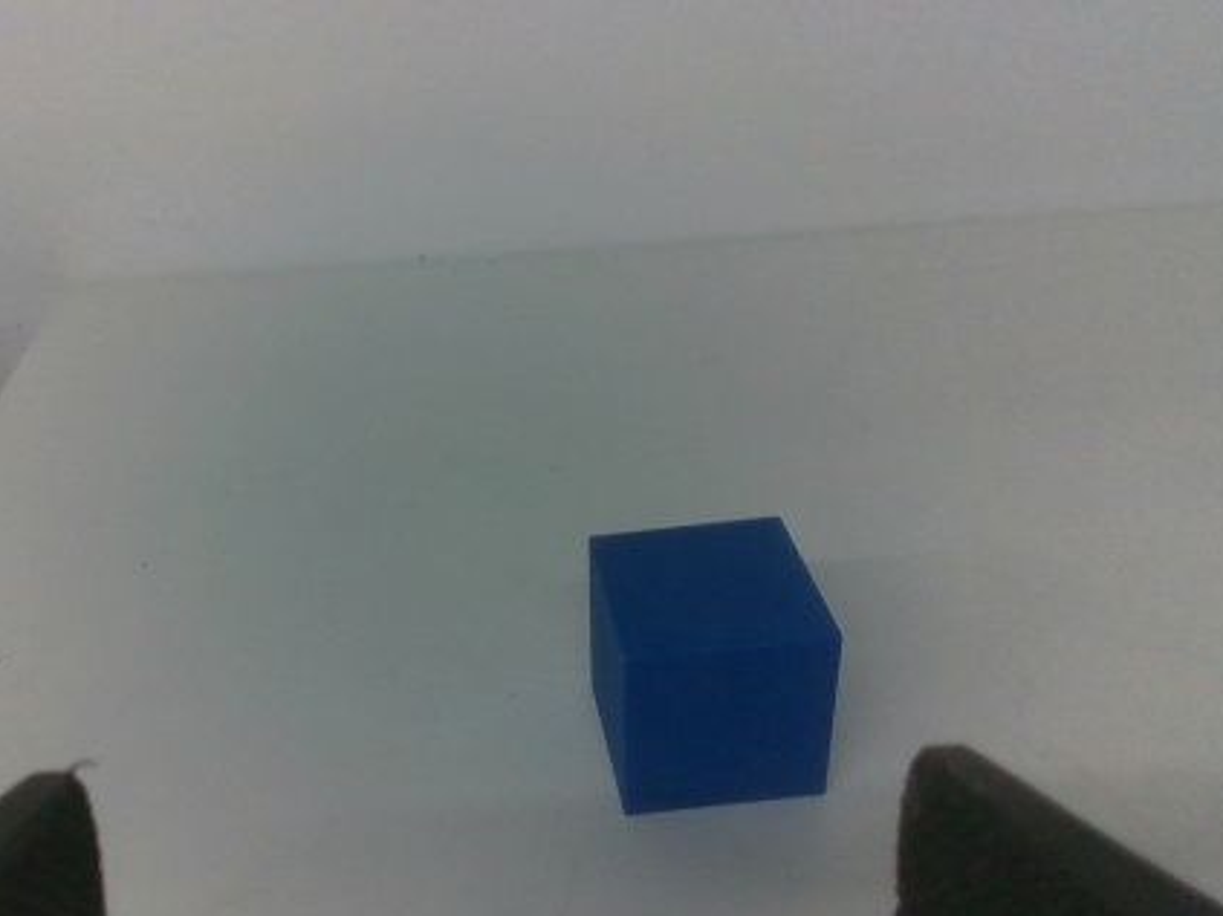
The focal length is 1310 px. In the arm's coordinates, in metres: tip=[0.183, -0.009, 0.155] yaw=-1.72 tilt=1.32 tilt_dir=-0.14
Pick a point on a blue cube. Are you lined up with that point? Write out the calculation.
Blue cube: pixel (718, 637)
Where the gripper would land, going straight down: below the picture
Offset right in the picture ≈ 0.052 m
Offset up in the picture ≈ 0.142 m
Picture right, in the arm's axes = (cos(yaw), sin(yaw)) = (cos(-1.72), sin(-1.72)) = (-0.149, -0.989)
Picture up, in the arm's axes = (-sin(yaw), cos(yaw)) = (0.989, -0.149)
Move = offset right · picture right + offset up · picture up = 0.052 · (-0.149, -0.989) + 0.142 · (0.989, -0.149) = (0.133, -0.073) m
Goal = tip + move = (0.183, -0.009) + (0.133, -0.073) = (0.316, -0.082) m
Length of the move = √(0.133² + (-0.073)²) = 0.152 m
Lined up (within 0.02 m)? 0.152 ≥ 0.02, so no
